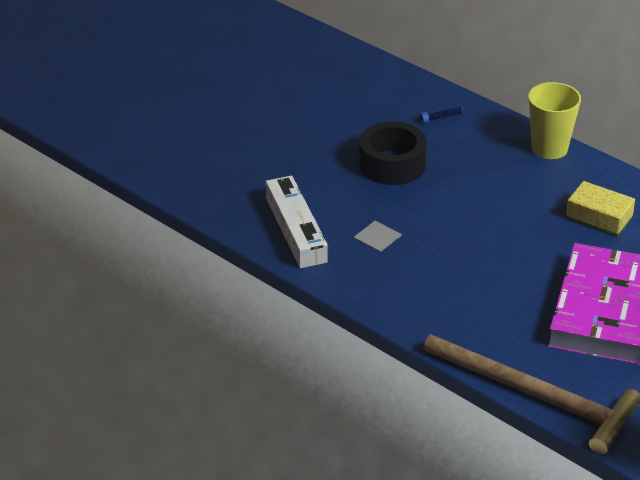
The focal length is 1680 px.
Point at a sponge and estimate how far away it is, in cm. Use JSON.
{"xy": [600, 209], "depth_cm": 257.0}
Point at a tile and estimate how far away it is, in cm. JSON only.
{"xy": [377, 236], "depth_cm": 258.2}
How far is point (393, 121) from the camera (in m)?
2.737
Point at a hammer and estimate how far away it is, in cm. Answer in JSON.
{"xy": [545, 391], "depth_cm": 229.2}
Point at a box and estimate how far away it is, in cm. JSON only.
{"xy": [296, 222], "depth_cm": 255.5}
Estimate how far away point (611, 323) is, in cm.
237.8
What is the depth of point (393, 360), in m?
3.682
